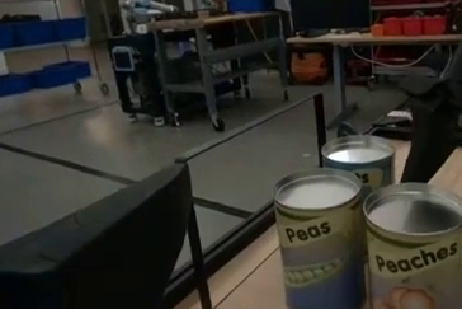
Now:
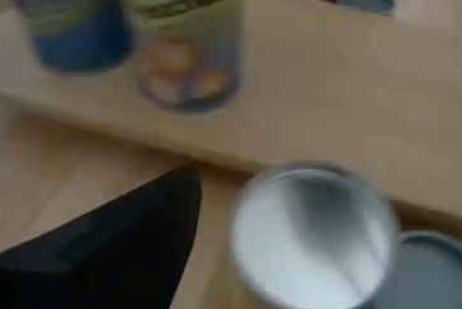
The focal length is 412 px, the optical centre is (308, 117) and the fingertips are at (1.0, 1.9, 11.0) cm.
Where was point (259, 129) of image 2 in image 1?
out of view
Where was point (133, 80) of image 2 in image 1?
out of view
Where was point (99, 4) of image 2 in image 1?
[346, 264]
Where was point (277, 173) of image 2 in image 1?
out of view
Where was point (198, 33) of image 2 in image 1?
[432, 285]
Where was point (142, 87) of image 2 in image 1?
out of view
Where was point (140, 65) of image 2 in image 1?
out of view
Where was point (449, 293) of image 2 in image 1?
out of view
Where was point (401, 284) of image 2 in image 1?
out of view
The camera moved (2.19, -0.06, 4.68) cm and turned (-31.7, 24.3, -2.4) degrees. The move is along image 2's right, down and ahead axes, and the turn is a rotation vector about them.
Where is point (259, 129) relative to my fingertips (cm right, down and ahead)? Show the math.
Match in image 1: out of view, so can't triangulate
Depth by eye: about 26.9 cm
Right of the camera = (x - centre x) * depth / focal length = (259 - 308) * 26.9 / 412 = -3.2 cm
Down from the camera = (y - centre y) * depth / focal length = (129 - 117) * 26.9 / 412 = 0.8 cm
Offset = (right, down, depth) - fingertips = (-3.2, 0.8, 26.9) - (1.0, 1.9, 11.0) = (-4.2, -1.1, 15.9) cm
Would the fingertips close on that exact spot? no
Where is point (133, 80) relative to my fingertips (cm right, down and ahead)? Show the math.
Match in image 1: out of view, so can't triangulate
Depth by eye: about 28.0 cm
Right of the camera = (x - centre x) * depth / focal length = (133 - 308) * 28.0 / 412 = -11.9 cm
Down from the camera = (y - centre y) * depth / focal length = (80 - 117) * 28.0 / 412 = -2.5 cm
Offset = (right, down, depth) - fingertips = (-11.9, -2.5, 28.0) - (1.0, 1.9, 11.0) = (-12.9, -4.4, 17.0) cm
Would the fingertips close on that exact spot? no
